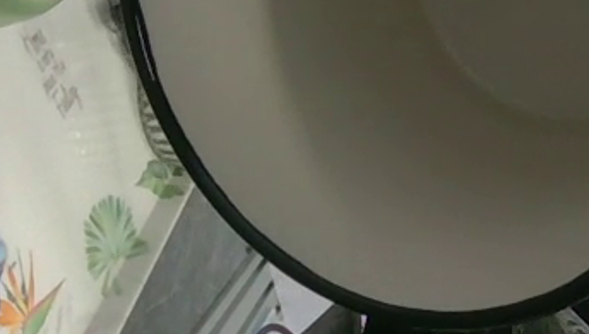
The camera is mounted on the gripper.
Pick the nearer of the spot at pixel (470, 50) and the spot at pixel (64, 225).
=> the spot at pixel (470, 50)
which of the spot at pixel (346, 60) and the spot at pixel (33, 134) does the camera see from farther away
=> the spot at pixel (33, 134)
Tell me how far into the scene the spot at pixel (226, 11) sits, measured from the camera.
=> about 123 mm
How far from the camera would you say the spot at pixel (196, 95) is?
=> about 121 mm
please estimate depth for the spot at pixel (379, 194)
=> about 122 mm
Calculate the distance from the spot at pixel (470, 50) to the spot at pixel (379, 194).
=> about 31 mm
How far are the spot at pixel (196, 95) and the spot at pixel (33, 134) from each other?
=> about 386 mm
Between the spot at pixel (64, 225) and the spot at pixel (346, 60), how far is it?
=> about 400 mm
